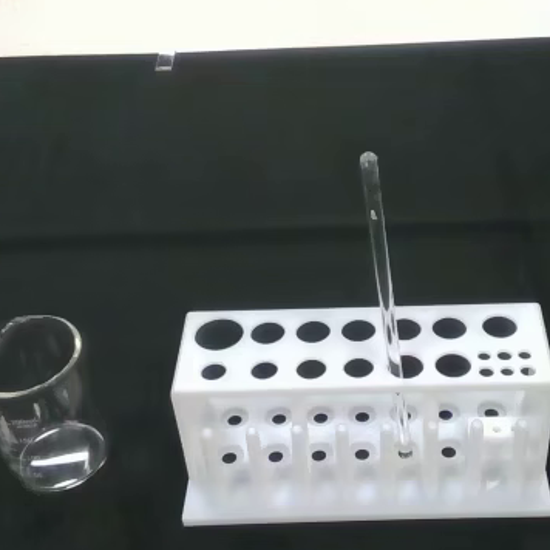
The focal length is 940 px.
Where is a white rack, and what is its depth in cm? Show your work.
Location: (281, 397)
Endpoints: (362, 307), (368, 519)
Apparent size = √((368 − 362)² + (519 − 307)²) = 212 px
True size ≈ 13.2 cm
Distance = focal length × true size / apparent size = 940 × 13.2 / 212 = 58.5 cm
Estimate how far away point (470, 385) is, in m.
0.553
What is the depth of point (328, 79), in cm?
100.5
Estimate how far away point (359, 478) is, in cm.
60.4
